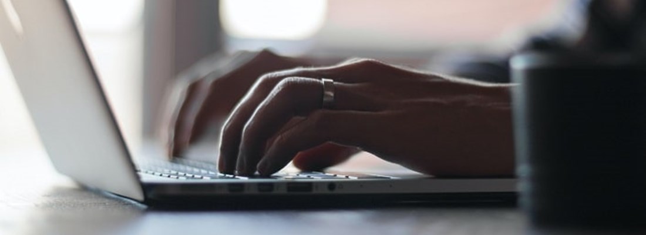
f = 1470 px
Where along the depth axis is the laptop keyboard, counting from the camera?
76.9 centimetres
